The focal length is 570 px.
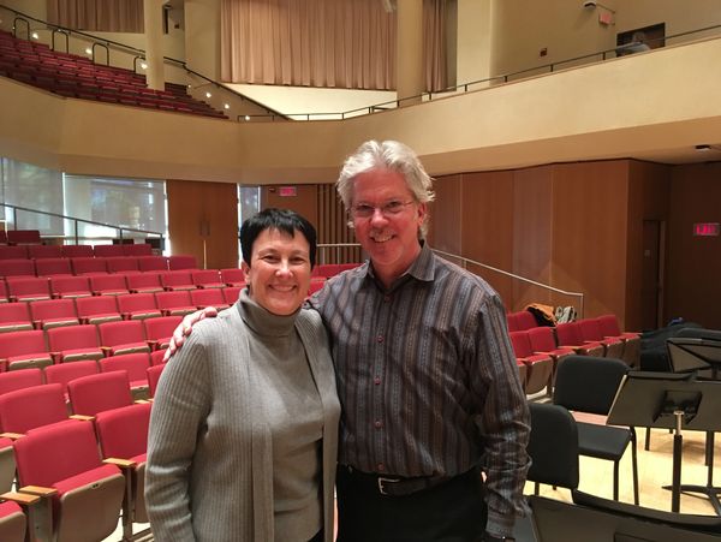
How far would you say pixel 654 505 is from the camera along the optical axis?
317 centimetres

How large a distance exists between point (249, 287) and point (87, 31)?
48.1 feet

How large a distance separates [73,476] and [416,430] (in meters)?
1.96

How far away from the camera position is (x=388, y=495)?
1.29m

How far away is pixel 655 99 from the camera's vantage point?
6.14 meters

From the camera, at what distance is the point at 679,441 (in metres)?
2.70

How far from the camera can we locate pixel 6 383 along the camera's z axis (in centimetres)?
330

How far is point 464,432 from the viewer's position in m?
1.27

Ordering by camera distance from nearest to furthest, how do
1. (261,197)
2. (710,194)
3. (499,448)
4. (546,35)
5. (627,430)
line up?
(499,448) → (627,430) → (710,194) → (546,35) → (261,197)

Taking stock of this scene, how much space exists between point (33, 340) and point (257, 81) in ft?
32.1

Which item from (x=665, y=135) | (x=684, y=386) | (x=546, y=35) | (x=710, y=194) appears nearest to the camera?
(x=684, y=386)

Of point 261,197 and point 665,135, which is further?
point 261,197

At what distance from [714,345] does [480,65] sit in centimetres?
855

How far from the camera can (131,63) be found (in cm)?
1352

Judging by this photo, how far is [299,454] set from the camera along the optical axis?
1.21 meters

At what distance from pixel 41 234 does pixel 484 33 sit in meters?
8.90

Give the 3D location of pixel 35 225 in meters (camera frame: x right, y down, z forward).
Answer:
(-5.82, -0.82, 10.23)

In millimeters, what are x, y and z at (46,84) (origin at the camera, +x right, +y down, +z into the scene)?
(-5113, -3030, 9297)

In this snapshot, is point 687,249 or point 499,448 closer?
point 499,448

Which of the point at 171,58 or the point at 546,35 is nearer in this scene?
the point at 546,35

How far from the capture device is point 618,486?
3.15 metres

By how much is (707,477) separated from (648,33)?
306 inches

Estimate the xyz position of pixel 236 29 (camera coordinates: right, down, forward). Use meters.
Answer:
(-2.76, -5.37, 12.70)
